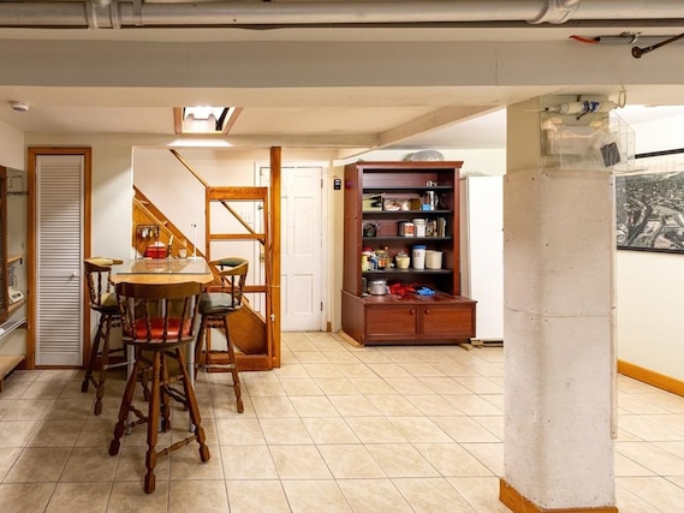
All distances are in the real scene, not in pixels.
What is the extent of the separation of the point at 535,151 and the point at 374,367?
3123mm

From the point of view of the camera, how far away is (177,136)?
4881 millimetres

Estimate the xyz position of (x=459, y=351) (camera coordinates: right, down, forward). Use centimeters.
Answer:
(127, 102, 571)

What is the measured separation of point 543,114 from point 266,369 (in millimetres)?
3422

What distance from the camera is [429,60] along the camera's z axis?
7.19 ft

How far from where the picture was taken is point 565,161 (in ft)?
7.60

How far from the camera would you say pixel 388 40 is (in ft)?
7.10

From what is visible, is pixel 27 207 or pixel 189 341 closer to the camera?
pixel 189 341

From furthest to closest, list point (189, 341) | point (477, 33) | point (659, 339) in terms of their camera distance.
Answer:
1. point (659, 339)
2. point (189, 341)
3. point (477, 33)

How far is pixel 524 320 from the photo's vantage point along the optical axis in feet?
7.93

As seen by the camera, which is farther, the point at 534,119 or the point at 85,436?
the point at 85,436

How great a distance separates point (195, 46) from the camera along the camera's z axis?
2.17 m

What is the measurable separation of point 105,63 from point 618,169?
2.22 metres

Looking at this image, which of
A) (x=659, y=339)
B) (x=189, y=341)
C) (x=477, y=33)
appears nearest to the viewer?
(x=477, y=33)

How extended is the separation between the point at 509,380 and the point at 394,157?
4052mm

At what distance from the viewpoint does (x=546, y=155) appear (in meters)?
2.34

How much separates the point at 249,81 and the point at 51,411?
115 inches

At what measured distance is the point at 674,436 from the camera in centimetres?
343

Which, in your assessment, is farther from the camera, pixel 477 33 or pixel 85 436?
pixel 85 436

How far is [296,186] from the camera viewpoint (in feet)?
21.4

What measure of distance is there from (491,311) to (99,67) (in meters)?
4.85

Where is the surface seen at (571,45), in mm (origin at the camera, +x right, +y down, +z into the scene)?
(949, -874, 2191)

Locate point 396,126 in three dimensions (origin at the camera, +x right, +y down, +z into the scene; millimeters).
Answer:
(462, -1108, 4554)
